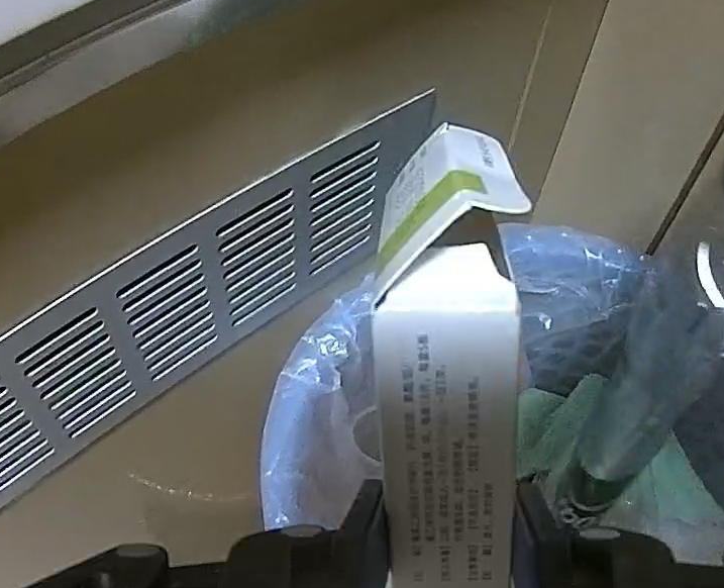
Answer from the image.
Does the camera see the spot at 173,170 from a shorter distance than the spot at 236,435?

Yes.

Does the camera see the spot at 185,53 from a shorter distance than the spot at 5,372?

Yes.

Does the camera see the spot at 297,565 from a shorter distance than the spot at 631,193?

Yes.

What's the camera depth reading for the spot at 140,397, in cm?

26.6

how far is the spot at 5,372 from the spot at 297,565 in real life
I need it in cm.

14.4

